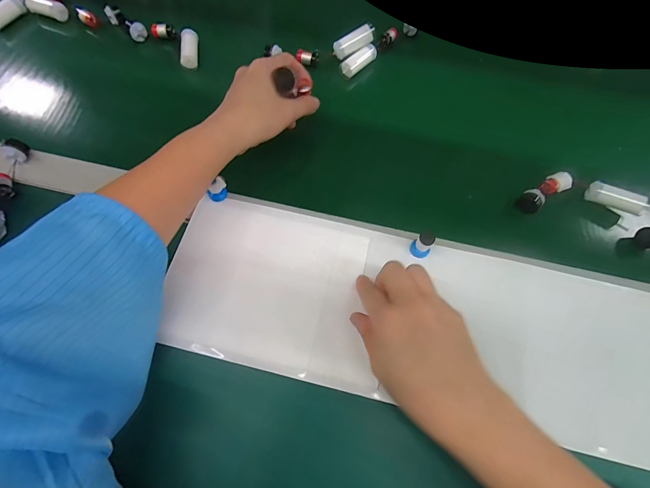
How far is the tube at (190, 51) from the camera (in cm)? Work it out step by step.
Endpoints: (189, 28), (189, 69)
Real size: about 5.4 cm
Apparent size = 69 - 28 = 41 px
Focal length: about 320 px
Distance from the camera = focal length * real size / apparent size = 320 * 5.4 / 41 = 42.1 cm
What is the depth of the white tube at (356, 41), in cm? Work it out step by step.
Endpoints: (333, 54), (374, 29)
Real size: about 6.2 cm
Apparent size = sqrt((374 - 333)^2 + (54 - 29)^2) = 48 px
Distance from the camera = focal length * real size / apparent size = 320 * 6.2 / 48 = 41.3 cm
